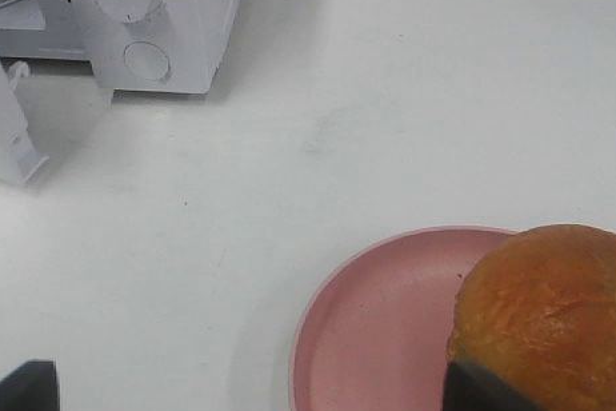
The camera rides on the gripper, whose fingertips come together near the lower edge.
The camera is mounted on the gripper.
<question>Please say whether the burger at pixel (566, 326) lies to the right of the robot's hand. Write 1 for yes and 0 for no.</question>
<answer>1</answer>
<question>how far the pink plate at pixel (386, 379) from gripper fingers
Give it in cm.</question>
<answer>26.9</answer>
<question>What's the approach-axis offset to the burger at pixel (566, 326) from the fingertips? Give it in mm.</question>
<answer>148</answer>
